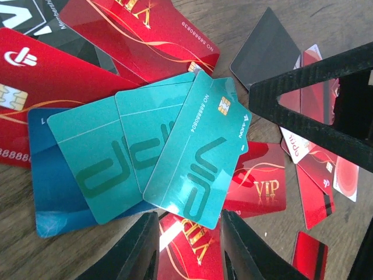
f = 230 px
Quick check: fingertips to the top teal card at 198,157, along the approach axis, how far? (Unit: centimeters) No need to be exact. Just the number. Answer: 5
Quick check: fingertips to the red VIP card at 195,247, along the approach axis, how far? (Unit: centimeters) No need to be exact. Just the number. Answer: 2
